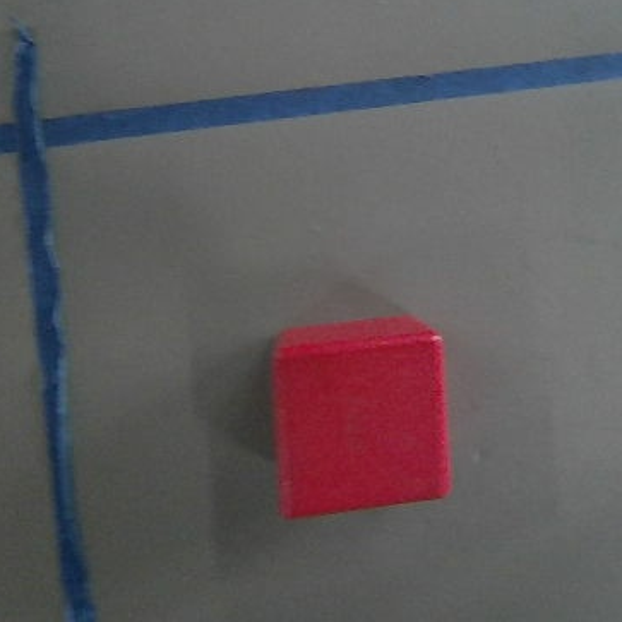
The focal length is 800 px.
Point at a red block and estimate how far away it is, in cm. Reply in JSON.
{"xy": [358, 386], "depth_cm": 23.2}
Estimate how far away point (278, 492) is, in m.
0.28
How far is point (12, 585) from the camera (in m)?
0.26
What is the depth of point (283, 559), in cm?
27.5
